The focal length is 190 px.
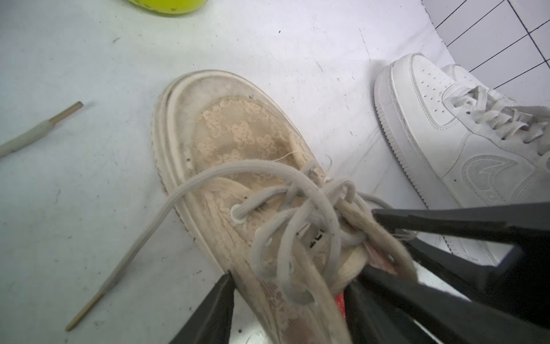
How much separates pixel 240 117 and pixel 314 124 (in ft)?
0.29

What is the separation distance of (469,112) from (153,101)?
29.5 cm

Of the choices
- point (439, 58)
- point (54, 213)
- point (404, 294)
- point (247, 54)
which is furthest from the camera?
point (439, 58)

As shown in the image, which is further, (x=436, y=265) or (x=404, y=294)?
(x=436, y=265)

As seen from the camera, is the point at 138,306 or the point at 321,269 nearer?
the point at 321,269

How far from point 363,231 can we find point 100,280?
0.464 ft

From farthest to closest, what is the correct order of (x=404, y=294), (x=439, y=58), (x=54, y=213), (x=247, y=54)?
(x=439, y=58) > (x=247, y=54) > (x=54, y=213) > (x=404, y=294)

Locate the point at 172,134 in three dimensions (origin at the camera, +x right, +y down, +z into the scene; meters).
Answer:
(-0.061, -0.020, 0.107)

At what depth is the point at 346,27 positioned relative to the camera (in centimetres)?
27.7

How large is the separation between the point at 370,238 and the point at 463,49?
2.002 ft

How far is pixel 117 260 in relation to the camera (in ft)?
0.36

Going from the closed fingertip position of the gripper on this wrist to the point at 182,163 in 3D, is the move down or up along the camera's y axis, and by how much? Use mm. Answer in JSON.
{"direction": "up", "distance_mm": 55}

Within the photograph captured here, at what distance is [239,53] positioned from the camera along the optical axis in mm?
184

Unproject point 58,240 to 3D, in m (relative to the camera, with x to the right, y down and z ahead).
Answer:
(-0.119, 0.034, 0.102)

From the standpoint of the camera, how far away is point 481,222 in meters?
0.09

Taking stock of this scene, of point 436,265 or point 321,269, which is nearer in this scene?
point 321,269

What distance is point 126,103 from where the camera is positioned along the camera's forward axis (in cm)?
13.2

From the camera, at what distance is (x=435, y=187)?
21.5cm

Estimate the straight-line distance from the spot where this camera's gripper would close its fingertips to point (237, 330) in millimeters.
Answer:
60

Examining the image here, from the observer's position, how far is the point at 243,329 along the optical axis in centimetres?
12.5

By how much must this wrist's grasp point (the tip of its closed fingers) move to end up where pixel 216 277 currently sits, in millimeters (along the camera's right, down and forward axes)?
(-44, 14, 32)

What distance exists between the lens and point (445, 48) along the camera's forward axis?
41.4cm

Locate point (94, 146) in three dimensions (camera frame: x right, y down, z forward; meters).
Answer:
(-0.116, -0.015, 0.119)

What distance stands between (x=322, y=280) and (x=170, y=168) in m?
0.09

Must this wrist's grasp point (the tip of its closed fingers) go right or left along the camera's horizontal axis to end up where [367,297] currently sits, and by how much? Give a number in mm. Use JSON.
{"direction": "right", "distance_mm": 31}

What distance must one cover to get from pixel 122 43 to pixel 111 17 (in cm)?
2.2

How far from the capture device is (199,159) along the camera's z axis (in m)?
0.11
